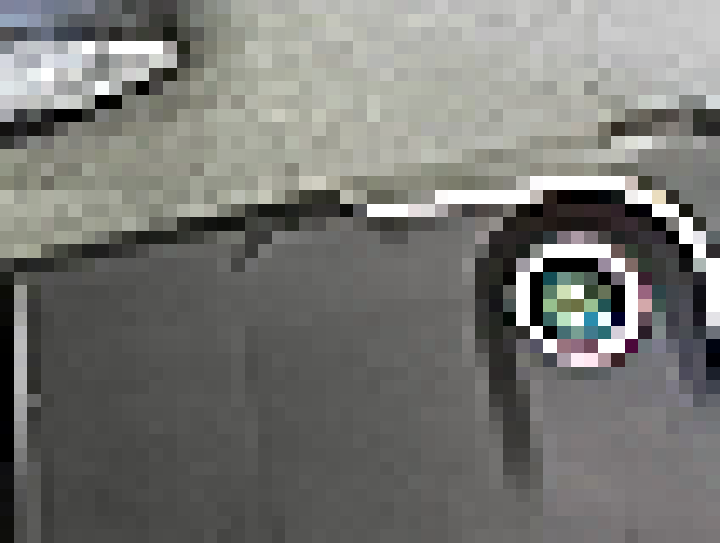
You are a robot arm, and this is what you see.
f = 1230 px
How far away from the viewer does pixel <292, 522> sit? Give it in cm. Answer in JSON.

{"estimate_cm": 64.2}

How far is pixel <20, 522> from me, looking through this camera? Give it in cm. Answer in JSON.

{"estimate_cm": 74.5}

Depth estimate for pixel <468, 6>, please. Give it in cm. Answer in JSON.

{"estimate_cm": 86.7}

